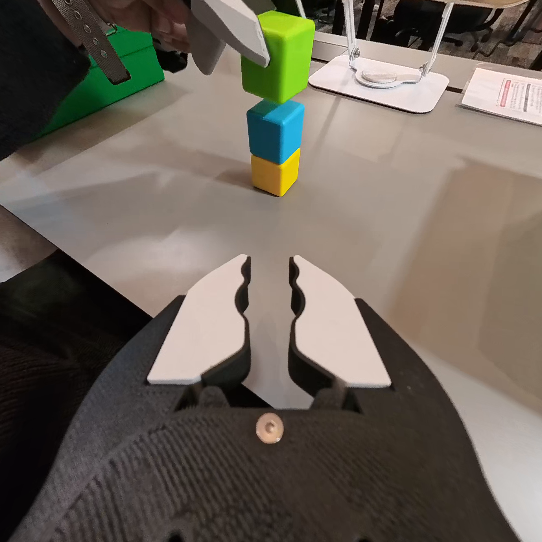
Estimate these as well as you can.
Q1. Estimate the camera's range to point (401,57). Report lengths in mm. Digits only.
A1. 488

Q2. Find the depth of point (419,299). Report lengths in mm. Digits only.
A2. 202

Q3. How far from the camera would you say point (301,396) is? Report lengths in mm. Digits only.
A3. 164

Q4. If you measured from the camera, would point (439,504) or point (381,248) be closer?
A4. point (439,504)

Q5. How far off is point (79,136) from whoever took this picture? Report lengths in mm. Digits only.
A5. 341

Q6. Would you say point (277,189) lies more than 100 millimetres from where the camera is? (Y/N)
A6. Y

Q7. what's the real distance point (79,136) to point (419,299)
Report lengths in mm. Digits only.
A7. 496

